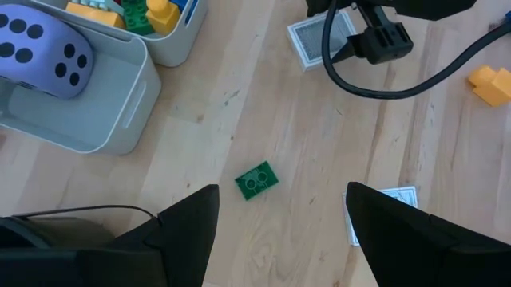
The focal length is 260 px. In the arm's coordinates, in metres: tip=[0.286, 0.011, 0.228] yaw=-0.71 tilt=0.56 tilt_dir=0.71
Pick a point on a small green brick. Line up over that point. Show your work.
Small green brick: pixel (255, 181)
Spot straight below the gripper: (251, 197)
Gap right in the picture ≈ 0.006 m
Gap up in the picture ≈ 0.019 m
Picture right, in the arm's axes = (cos(yaw), sin(yaw)) = (cos(-0.71), sin(-0.71)) = (0.758, -0.652)
Picture up, in the arm's axes = (-sin(yaw), cos(yaw)) = (0.652, 0.758)
Move = gap right × picture right + gap up × picture up = 0.006 × (0.758, -0.652) + 0.019 × (0.652, 0.758) = (0.017, 0.010) m
Target = tip + move = (0.286, 0.011) + (0.017, 0.010) = (0.303, 0.021) m
Distance to move = √(0.017² + 0.010²) = 0.01972 m
Lined up before the move (within 0.02 m)? 0.01972 < 0.02, so yes
